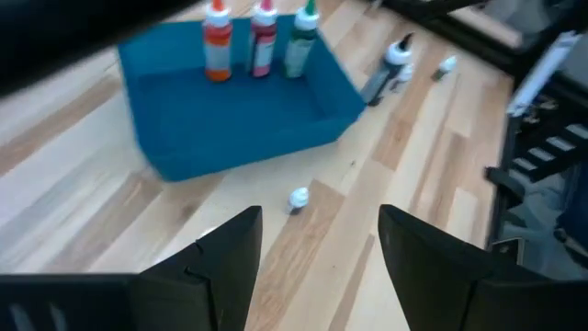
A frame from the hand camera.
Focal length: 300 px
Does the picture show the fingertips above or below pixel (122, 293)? above
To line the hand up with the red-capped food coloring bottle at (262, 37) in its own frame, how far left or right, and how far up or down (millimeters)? 54 left and 83 up
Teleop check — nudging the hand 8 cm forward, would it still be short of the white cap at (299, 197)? yes
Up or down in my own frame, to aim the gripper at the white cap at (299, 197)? down
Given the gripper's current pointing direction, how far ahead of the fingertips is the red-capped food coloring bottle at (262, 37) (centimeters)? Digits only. 31.1
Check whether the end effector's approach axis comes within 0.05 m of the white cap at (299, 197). no
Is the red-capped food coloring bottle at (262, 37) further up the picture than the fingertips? yes
